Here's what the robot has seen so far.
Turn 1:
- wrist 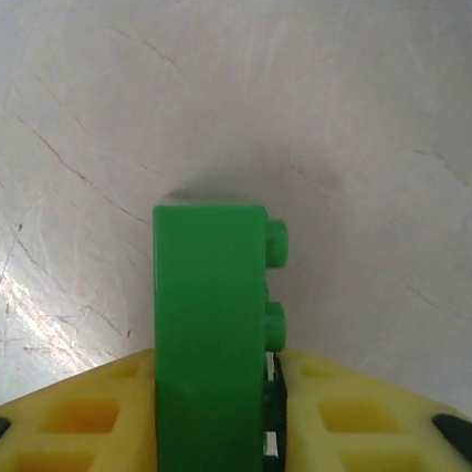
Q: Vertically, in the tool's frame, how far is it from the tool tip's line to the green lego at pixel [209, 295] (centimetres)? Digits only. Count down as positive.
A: -2.7
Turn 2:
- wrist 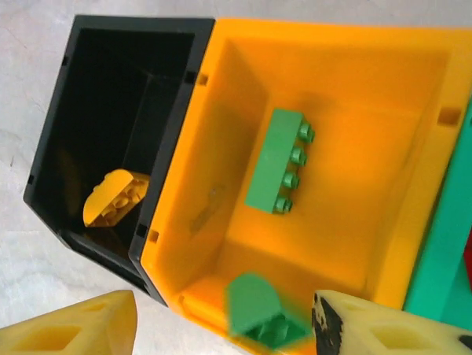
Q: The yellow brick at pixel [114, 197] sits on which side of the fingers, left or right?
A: left
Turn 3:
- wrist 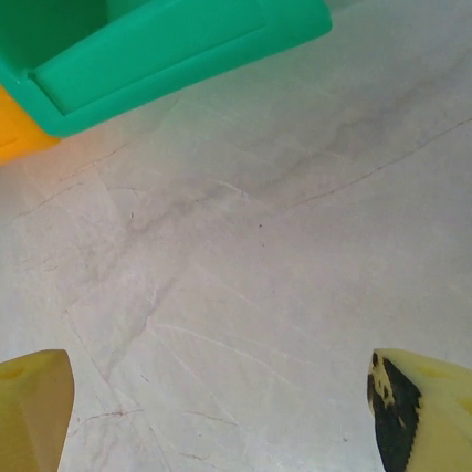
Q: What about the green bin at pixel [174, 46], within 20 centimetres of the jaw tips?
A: Yes.
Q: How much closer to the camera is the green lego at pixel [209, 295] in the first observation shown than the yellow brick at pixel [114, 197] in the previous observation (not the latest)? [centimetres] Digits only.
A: 17.4
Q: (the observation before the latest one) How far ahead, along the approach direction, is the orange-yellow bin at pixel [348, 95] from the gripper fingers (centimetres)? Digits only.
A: 11.8
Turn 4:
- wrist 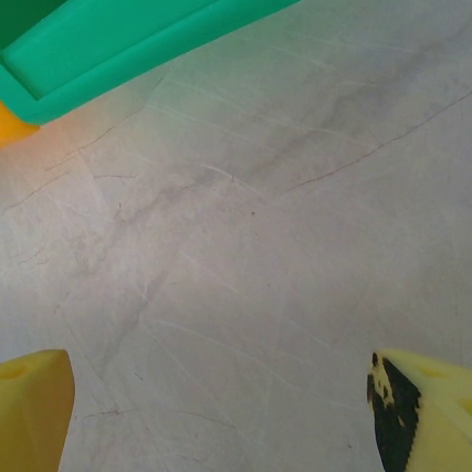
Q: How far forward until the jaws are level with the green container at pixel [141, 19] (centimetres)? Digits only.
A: 6.4
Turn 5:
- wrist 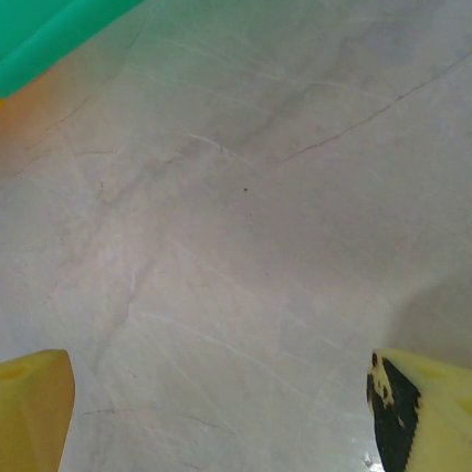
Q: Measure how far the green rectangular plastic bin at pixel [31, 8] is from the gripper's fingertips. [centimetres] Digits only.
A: 10.2
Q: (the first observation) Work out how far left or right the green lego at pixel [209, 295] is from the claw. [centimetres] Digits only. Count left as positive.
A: 0.2
